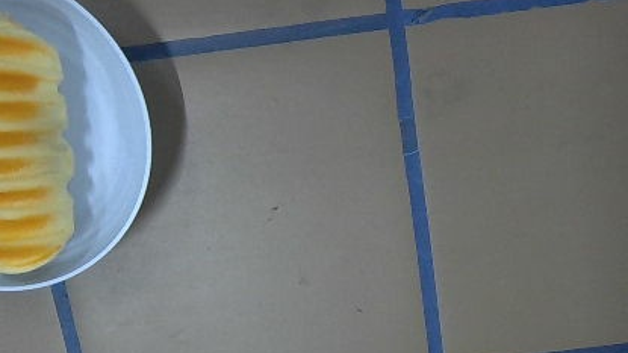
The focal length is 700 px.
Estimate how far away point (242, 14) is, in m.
0.434
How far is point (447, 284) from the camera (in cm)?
47.3
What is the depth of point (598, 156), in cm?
45.5
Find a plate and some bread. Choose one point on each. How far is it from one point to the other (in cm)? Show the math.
Plate: at (109, 131), depth ≈ 44.5 cm
Bread: at (11, 153), depth ≈ 40.6 cm
Difference in the image plane ≈ 4.3 cm
Depth difference = 44.5 - 40.6 = 3.9 cm
Distance = √(difference in the image plane² + depth difference²) = √(4.3² + 3.9²) = 5.8 cm
